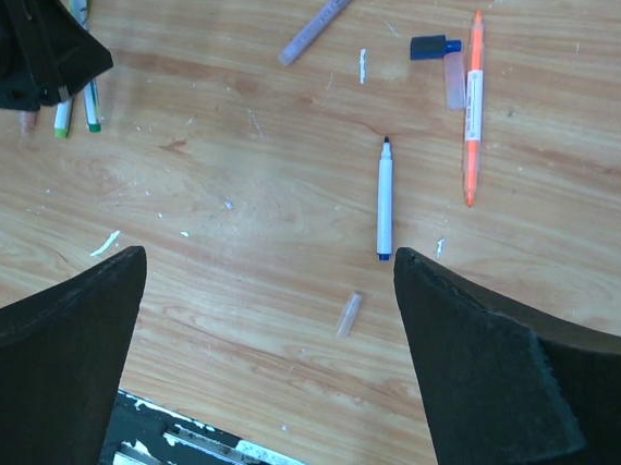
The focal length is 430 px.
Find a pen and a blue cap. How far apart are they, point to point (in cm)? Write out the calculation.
Pen: pixel (475, 75), depth ~ 28.8 cm
Blue cap: pixel (434, 46), depth ~ 29.2 cm
Offset across the image ~ 3.4 cm
Depth offset = 29.2 - 28.8 = 0.4 cm
Distance = sqrt(offset across the image**2 + depth offset**2) = sqrt(3.4**2 + 0.4**2) = 3.4 cm
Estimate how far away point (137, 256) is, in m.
0.141
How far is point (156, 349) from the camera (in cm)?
33.7
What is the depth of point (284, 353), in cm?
31.5
